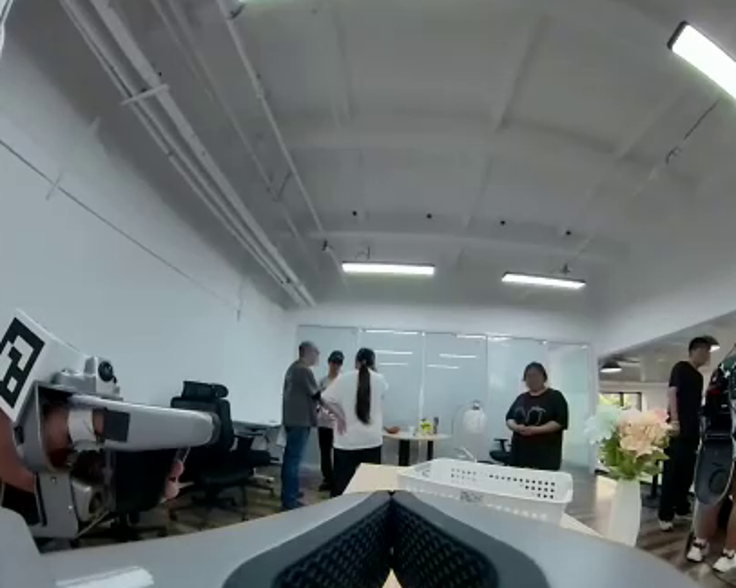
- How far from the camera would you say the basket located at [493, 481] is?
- 1.8 feet
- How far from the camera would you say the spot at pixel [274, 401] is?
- 12.7 feet
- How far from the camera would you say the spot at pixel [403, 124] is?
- 8.6 feet
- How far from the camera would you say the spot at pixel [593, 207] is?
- 9.9 feet
